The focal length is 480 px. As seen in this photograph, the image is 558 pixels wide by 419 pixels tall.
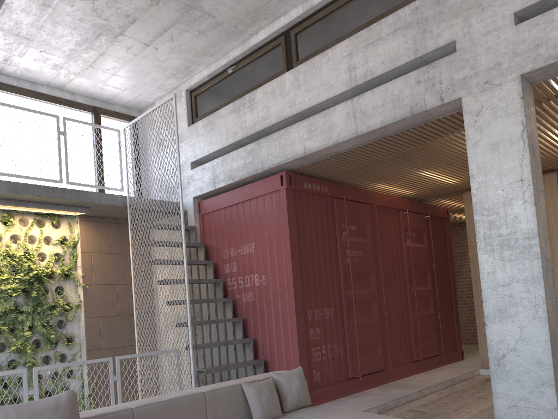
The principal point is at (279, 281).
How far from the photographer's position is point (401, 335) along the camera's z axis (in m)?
8.05

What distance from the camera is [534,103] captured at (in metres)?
4.37

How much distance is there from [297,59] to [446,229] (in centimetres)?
508

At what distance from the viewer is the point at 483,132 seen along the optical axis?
172 inches

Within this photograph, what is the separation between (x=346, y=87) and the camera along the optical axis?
17.8ft

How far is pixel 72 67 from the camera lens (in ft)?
22.8

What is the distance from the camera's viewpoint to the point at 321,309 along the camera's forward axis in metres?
6.59

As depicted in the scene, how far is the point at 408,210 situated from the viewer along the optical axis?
858 cm

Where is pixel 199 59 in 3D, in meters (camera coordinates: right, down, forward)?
(-1.17, -3.24, 7.00)

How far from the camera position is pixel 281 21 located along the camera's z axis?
613 cm

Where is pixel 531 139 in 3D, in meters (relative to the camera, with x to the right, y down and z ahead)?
(2.21, -1.24, 4.19)

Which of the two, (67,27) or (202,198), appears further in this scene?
(202,198)

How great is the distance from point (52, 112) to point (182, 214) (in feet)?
10.7

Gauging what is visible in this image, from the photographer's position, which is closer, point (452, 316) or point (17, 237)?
point (17, 237)

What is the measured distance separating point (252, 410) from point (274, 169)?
353cm

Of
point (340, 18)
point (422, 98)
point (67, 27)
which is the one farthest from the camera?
point (67, 27)

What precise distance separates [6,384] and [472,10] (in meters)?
7.16

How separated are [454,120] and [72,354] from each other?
616 centimetres

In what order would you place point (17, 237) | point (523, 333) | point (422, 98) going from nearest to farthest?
point (523, 333), point (422, 98), point (17, 237)

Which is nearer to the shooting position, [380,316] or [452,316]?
[380,316]

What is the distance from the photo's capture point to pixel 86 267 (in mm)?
7377

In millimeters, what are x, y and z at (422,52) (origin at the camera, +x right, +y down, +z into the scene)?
(1433, -2290, 4786)

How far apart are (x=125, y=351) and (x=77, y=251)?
5.70ft
